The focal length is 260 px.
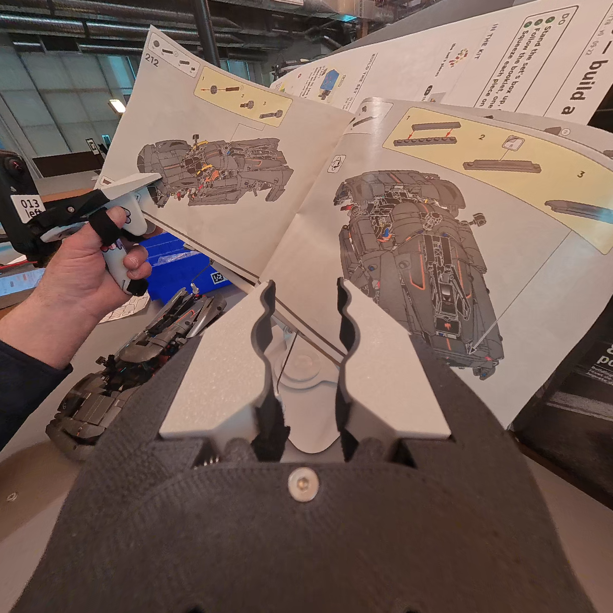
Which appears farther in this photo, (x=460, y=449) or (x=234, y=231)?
(x=234, y=231)

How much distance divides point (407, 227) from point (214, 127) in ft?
0.84

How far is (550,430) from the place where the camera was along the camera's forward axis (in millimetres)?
258

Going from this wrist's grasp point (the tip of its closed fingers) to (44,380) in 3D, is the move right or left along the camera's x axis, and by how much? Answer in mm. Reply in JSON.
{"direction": "left", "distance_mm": 290}

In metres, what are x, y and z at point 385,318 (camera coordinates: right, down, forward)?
(0.031, 0.005, 0.102)

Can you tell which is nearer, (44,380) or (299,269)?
(299,269)

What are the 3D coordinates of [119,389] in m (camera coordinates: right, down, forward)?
(-0.253, 0.112, 0.347)

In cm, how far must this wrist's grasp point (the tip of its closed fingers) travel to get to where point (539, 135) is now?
17.2

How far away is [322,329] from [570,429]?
10.42 inches

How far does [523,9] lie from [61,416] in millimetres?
608

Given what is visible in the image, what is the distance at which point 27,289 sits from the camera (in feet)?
1.96

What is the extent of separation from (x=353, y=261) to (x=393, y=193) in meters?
0.06

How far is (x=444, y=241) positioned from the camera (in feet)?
0.56

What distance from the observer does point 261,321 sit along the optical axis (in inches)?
3.94

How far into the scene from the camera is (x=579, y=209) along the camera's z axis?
154 mm

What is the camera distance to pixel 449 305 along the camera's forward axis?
16.7 centimetres

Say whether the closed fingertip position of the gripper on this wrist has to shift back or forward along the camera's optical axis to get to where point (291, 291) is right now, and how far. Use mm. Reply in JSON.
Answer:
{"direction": "forward", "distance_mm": 54}

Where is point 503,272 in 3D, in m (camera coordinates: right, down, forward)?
(0.123, -0.021, 0.161)

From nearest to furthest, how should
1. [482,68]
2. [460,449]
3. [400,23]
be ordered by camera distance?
[460,449], [482,68], [400,23]

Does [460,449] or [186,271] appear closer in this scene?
[460,449]

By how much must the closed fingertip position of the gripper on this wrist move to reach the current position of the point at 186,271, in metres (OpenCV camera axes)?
(-0.262, -0.060, 0.406)

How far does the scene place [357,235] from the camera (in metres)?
0.19

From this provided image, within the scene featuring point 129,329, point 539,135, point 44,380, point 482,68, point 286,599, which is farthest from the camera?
point 129,329

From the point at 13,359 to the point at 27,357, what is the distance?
1.0 cm

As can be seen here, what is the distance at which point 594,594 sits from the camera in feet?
0.66

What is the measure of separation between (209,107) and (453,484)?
38.3cm

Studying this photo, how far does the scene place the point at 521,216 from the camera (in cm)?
15.9
